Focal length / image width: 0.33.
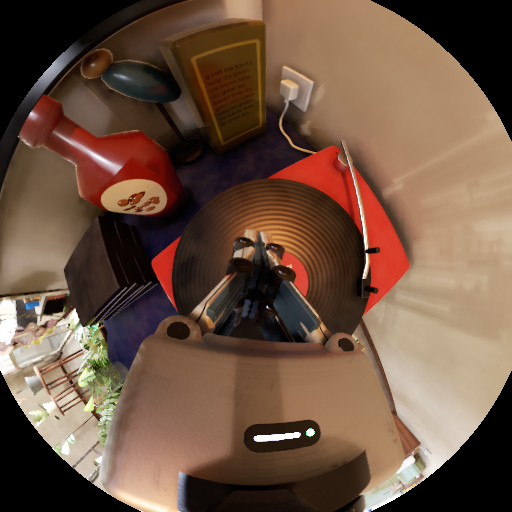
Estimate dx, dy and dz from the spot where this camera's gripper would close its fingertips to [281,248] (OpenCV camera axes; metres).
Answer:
(0.021, -0.011, -0.023)

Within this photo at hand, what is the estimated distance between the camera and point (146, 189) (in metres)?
0.174

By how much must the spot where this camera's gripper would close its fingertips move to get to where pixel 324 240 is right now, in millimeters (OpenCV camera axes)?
(97, -27, 71)

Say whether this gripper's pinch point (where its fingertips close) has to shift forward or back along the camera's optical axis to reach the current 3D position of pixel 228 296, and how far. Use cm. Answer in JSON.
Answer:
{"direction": "back", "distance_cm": 7.8}

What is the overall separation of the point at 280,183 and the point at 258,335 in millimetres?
217

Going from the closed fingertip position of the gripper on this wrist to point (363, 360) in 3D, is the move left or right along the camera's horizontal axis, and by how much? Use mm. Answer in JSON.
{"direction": "right", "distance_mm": 42}

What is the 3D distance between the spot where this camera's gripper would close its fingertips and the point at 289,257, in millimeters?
86

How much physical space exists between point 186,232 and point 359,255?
10.03 inches

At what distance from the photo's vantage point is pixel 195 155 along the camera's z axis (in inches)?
12.23

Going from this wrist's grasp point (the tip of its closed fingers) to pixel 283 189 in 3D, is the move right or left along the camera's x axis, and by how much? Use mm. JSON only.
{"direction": "right", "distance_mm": 41}

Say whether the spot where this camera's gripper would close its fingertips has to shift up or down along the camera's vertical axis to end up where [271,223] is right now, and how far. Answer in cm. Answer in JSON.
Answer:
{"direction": "up", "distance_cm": 4.9}

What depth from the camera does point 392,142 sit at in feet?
0.491

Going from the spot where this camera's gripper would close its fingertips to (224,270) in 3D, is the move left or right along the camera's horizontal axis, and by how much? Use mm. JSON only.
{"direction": "left", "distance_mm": 40}

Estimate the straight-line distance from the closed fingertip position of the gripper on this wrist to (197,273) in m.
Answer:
0.112

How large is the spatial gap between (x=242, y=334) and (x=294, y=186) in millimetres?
223

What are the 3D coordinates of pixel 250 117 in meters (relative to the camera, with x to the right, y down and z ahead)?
(-0.011, -0.268, 0.250)

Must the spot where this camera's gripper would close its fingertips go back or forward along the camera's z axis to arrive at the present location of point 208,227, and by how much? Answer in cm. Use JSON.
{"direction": "forward", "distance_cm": 7.8}

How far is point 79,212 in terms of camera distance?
0.863 feet

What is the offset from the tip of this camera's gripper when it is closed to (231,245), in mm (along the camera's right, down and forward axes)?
(-31, -19, 76)

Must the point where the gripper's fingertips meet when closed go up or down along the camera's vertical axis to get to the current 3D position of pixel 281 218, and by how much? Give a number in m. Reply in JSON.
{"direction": "up", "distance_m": 0.056}
